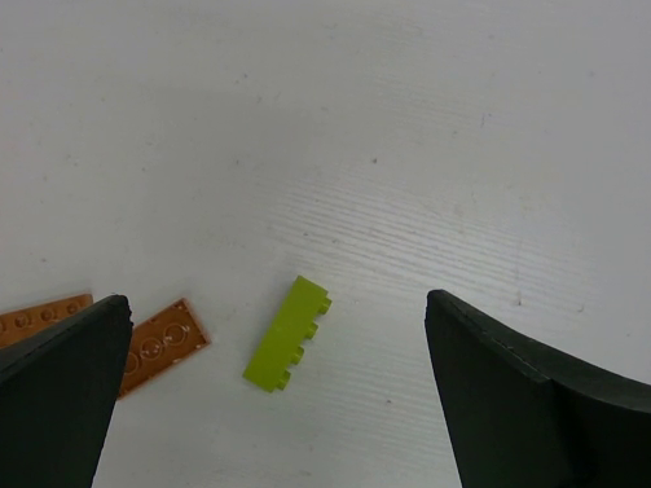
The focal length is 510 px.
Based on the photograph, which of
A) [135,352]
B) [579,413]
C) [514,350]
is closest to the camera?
[579,413]

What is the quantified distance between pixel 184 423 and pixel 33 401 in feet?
0.73

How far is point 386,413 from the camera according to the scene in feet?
1.00

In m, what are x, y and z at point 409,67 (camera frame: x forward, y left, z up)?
(0.337, -0.055, 0.115)

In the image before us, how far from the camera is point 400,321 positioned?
313mm

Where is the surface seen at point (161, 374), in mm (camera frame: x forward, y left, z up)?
(302, 99, -78)

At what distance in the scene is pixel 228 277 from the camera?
0.31 m

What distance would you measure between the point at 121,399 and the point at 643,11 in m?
0.42

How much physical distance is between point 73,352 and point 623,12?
392mm

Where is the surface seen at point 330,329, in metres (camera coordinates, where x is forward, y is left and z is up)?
(0.311, -0.003, -0.051)

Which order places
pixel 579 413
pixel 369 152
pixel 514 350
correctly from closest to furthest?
pixel 579 413 < pixel 514 350 < pixel 369 152

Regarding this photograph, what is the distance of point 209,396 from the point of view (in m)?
0.30

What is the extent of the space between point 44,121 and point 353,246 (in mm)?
218

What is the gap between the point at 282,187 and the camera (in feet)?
1.06

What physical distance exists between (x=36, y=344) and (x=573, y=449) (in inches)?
3.84

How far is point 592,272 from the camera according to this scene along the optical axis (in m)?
0.32

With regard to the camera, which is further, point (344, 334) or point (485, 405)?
point (344, 334)

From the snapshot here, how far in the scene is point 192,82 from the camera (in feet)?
1.08

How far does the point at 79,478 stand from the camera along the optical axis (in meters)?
0.11

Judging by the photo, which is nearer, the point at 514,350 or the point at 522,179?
the point at 514,350

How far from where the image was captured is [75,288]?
0.31 metres

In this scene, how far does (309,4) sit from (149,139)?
14.0 cm
